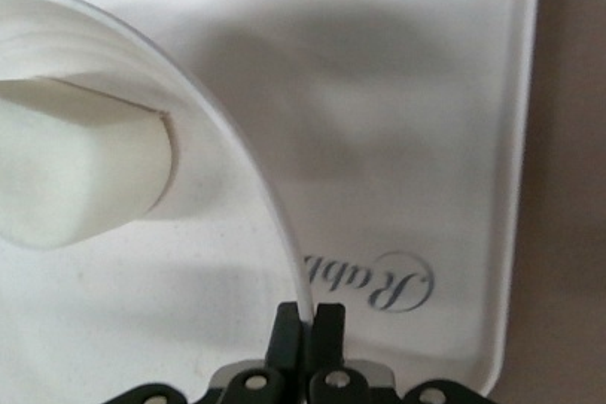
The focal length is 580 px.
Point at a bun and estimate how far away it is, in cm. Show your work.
Location: (55, 160)
Endpoints: (58, 81), (58, 246)
Size in pixels = 246 − 81 = 165 px
Actual size ≈ 4.9 cm
Distance from the camera = focal length × actual size ÷ size in pixels = 580 × 4.9 ÷ 165 = 17.2 cm
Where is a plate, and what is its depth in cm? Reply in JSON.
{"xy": [63, 331], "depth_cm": 21.0}
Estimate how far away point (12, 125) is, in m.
0.16
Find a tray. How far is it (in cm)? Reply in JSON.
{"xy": [361, 3], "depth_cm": 21.5}
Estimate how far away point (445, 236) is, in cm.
22.0
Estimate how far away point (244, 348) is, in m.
0.18
